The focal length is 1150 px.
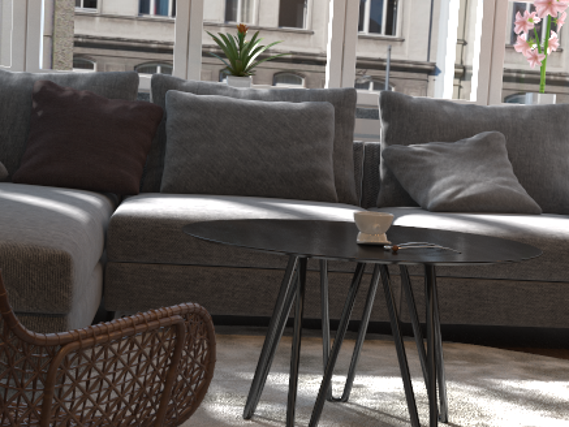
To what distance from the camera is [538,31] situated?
176 ft

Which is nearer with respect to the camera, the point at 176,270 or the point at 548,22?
the point at 176,270

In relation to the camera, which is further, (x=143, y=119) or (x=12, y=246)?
(x=143, y=119)

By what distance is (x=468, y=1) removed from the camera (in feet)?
179

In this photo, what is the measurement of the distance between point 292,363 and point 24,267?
65cm

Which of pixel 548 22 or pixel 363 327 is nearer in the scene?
pixel 363 327

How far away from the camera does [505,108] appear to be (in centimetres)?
472

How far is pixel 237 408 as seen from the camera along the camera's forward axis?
289 cm

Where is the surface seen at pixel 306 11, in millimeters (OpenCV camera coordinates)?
(1155, -10242, 58759)

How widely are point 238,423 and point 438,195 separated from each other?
1727mm

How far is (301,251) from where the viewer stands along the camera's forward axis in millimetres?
2348

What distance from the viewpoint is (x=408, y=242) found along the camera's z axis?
8.74ft

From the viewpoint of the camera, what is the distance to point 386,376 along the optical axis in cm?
334

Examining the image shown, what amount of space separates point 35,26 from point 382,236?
2951mm

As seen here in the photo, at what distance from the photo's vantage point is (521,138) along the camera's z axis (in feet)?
15.2

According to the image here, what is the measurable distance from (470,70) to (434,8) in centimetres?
451

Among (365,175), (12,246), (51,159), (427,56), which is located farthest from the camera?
(427,56)

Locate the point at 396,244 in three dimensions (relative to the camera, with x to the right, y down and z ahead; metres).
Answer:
(0.26, 0.07, 2.62)

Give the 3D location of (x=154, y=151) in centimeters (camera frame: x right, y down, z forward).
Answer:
(-50, -24, 450)

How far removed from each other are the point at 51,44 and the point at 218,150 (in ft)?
189

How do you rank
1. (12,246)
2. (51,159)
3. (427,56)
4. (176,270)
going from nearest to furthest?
(12,246) → (176,270) → (51,159) → (427,56)

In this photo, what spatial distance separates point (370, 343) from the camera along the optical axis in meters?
3.84

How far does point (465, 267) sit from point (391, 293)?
4.17ft
